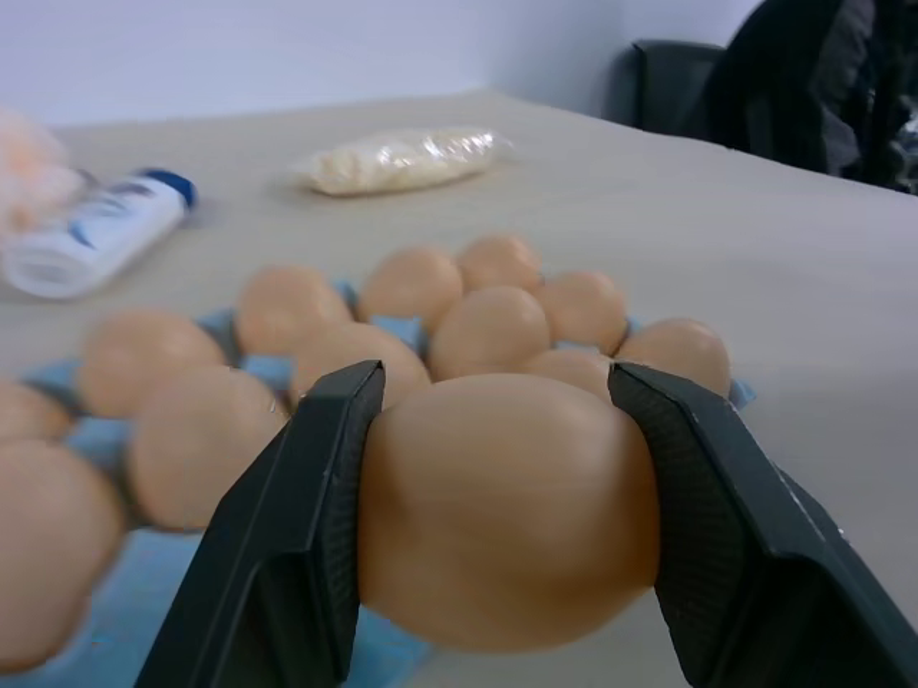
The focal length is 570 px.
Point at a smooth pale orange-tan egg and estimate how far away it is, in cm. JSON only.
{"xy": [62, 515], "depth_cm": 11.8}
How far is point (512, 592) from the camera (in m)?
0.071
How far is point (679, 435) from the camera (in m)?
0.073
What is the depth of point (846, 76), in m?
0.898
